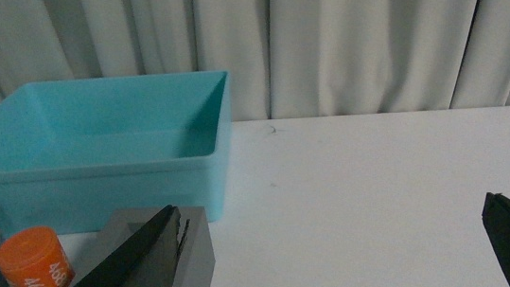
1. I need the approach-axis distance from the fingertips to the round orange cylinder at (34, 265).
14 centimetres
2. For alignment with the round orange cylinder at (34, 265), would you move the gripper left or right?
left
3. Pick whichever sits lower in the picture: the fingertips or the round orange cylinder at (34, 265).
the round orange cylinder at (34, 265)
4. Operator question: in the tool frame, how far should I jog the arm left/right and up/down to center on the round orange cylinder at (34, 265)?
22 centimetres to the left and 20 centimetres down
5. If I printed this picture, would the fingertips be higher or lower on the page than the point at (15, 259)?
higher
